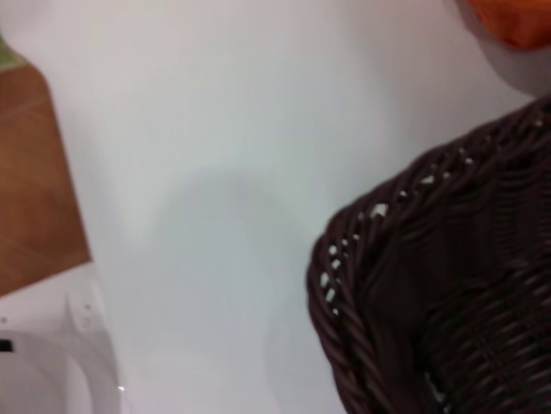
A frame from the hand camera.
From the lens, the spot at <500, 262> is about 26 cm away.
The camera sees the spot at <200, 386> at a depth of 27 cm.
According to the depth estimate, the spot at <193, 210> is 30 cm from the camera.
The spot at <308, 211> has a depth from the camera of 28 cm.
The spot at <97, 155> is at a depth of 32 cm.
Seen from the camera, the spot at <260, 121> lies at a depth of 30 cm.
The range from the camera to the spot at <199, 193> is 30 cm.
